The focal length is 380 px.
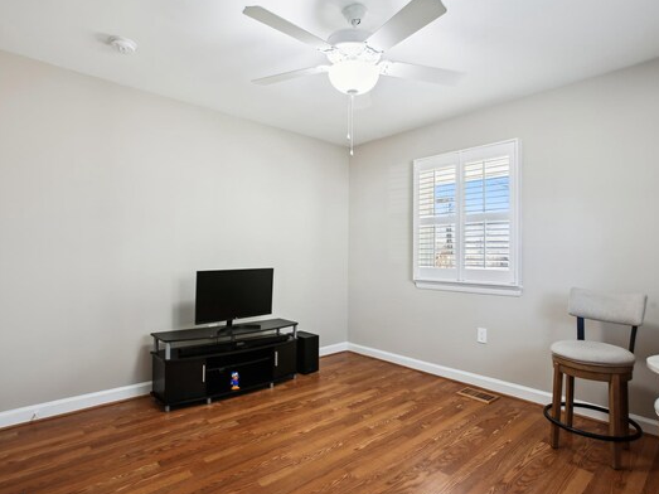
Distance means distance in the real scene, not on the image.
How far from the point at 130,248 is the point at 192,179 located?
814 mm

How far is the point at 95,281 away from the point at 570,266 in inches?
145

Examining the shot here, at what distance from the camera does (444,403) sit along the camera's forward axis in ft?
9.86

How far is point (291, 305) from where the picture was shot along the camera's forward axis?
4.19 metres

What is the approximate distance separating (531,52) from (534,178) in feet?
3.29

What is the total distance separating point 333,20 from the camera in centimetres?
221

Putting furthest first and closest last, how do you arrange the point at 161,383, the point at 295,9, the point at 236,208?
the point at 236,208
the point at 161,383
the point at 295,9

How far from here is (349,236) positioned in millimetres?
4748

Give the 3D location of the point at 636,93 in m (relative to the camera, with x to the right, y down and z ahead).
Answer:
(2.14, -1.06, 2.57)

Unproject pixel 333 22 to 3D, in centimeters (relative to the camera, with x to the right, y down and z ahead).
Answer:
(2, -131, 223)

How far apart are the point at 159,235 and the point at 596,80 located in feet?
12.0

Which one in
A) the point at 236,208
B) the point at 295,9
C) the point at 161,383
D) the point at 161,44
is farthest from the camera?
the point at 236,208

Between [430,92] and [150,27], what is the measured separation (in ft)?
6.72

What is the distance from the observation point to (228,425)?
2.65 m

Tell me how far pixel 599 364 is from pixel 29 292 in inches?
146

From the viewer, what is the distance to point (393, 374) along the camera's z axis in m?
3.75

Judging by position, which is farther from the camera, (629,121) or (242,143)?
(242,143)

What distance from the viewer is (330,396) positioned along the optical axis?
3185 mm

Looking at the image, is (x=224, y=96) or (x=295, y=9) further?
(x=224, y=96)

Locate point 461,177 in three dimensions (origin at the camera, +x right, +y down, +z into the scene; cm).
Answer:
(125, -66, 353)

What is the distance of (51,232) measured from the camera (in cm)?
280

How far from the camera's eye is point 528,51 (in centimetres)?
245
